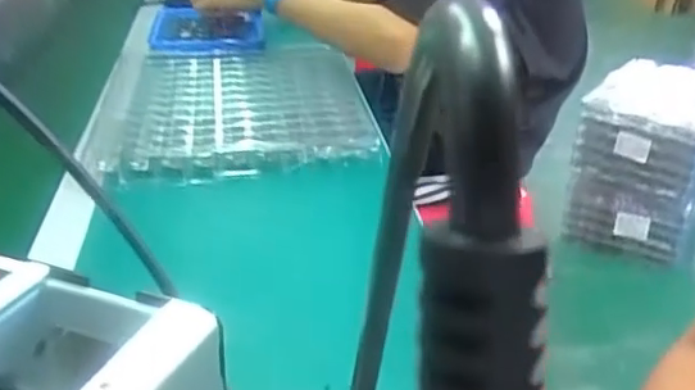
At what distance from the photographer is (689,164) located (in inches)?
72.63

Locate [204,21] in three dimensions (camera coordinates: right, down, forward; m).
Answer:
(-0.253, -0.307, 1.292)

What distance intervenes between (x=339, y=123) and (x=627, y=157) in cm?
130.4

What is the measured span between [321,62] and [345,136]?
0.29 meters

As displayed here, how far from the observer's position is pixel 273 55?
107.5cm

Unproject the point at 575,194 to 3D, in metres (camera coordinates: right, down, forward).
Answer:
(0.635, -0.002, 2.040)

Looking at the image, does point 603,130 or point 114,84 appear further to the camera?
point 603,130

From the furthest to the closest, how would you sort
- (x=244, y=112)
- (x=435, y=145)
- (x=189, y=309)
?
(x=435, y=145) → (x=244, y=112) → (x=189, y=309)

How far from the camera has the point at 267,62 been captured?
1.05 metres

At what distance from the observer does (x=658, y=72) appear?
78.78 inches

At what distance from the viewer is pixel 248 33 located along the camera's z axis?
122.1 centimetres

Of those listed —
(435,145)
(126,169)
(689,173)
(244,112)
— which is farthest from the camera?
(689,173)

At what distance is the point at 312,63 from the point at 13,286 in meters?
0.76

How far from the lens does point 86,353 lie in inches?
13.34

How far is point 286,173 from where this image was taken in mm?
748

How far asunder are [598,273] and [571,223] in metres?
0.20

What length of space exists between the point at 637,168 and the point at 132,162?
1.54m

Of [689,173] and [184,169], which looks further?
[689,173]

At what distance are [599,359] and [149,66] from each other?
120.7 cm

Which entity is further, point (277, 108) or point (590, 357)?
point (590, 357)

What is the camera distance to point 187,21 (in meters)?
1.30

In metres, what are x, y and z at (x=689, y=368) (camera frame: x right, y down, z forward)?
(0.163, 0.083, 0.350)

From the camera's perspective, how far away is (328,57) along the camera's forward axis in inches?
41.70
